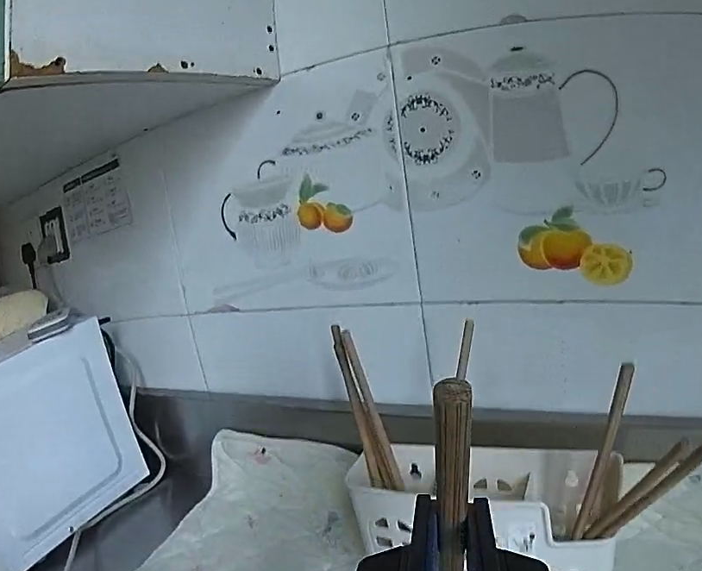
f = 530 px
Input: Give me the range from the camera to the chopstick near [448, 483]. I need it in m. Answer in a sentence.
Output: The range from the camera to the chopstick near [448, 483] is 0.111m.
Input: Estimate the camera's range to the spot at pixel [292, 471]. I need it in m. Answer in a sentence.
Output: Seen from the camera, the spot at pixel [292, 471] lies at a depth of 0.596m.
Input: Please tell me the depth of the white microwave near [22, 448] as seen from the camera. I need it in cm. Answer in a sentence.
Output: The white microwave near [22, 448] appears at a camera distance of 54.0cm.
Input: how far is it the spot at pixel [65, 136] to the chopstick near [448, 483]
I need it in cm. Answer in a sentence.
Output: From the spot at pixel [65, 136] to the chopstick near [448, 483] it is 55.5cm.
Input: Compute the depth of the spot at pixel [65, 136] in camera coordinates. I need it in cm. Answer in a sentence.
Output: The depth of the spot at pixel [65, 136] is 50.1cm.
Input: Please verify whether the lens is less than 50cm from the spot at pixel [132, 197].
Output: No.
